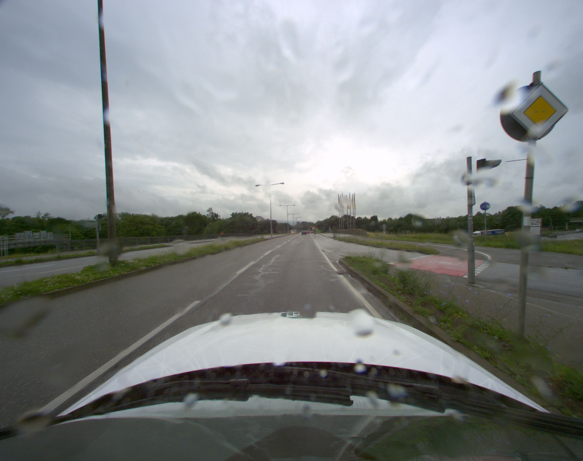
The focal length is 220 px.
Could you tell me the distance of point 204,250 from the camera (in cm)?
1390

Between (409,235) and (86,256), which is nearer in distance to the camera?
(86,256)

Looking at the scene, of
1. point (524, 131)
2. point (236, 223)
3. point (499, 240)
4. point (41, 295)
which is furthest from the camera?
point (236, 223)

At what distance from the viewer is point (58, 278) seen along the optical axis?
19.7ft

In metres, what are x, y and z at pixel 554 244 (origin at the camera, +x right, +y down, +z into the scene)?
(16.70, 0.95, 14.06)

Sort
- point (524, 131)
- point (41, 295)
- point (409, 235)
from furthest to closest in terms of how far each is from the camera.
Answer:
point (409, 235), point (41, 295), point (524, 131)

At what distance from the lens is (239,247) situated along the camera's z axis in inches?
769

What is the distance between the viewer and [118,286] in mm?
6031

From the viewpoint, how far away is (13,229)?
79.1m

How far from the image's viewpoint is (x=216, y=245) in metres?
16.4

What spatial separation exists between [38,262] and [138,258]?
1208cm

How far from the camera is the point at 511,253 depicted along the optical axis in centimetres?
1250

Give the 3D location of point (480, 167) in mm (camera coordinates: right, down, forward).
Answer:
(5022, -1650, 5937)

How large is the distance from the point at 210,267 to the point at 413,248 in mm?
14137

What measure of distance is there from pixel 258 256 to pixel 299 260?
2933 mm

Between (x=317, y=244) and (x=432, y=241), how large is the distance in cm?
1066

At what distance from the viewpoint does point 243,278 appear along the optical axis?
6.75 meters

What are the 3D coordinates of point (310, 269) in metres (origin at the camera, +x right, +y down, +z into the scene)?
(0.55, 1.49, 8.17)

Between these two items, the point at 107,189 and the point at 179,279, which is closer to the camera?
the point at 179,279

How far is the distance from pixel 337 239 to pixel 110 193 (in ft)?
90.5

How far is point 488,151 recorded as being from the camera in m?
2.49

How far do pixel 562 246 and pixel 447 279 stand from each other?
14.1 metres

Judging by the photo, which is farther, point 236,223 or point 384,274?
point 236,223
